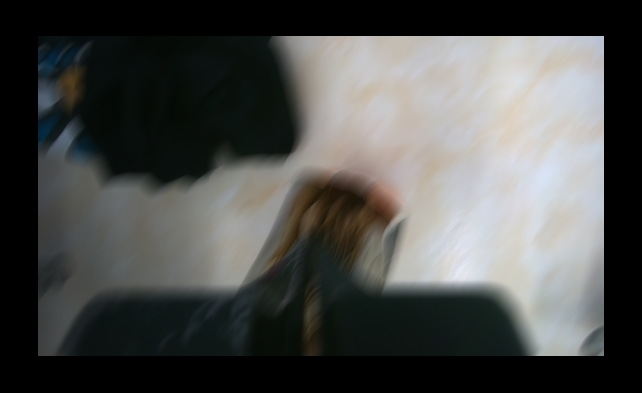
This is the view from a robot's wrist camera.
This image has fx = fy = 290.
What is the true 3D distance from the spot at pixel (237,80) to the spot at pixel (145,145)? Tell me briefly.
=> Estimated: 0.086 m.
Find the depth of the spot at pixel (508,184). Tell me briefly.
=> Approximately 0.233 m.
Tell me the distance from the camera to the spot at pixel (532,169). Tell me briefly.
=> That's 0.229 m.
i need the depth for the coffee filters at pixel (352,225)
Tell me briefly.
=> Somewhere near 0.149 m.
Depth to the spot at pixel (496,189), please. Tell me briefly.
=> That's 0.235 m.
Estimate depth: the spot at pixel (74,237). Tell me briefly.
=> The camera is 0.322 m from the spot at pixel (74,237).
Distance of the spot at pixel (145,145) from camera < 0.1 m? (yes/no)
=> no
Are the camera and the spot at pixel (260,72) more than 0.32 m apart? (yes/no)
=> no
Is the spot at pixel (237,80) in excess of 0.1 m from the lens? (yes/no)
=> yes
